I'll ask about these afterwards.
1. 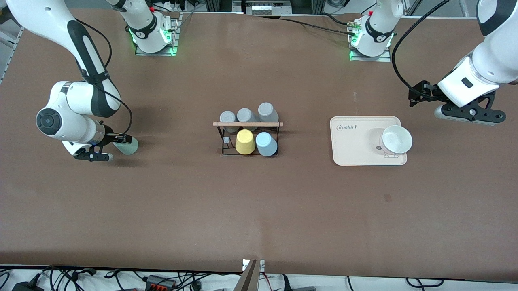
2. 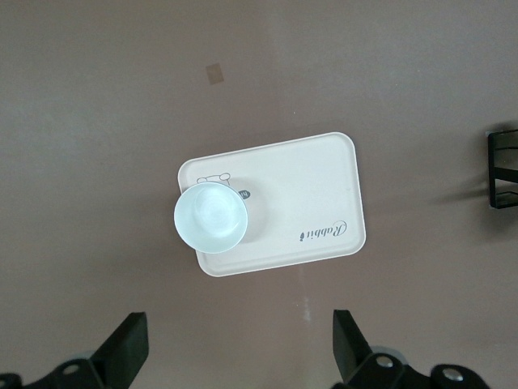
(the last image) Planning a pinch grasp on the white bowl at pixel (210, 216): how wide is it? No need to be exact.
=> 118 mm
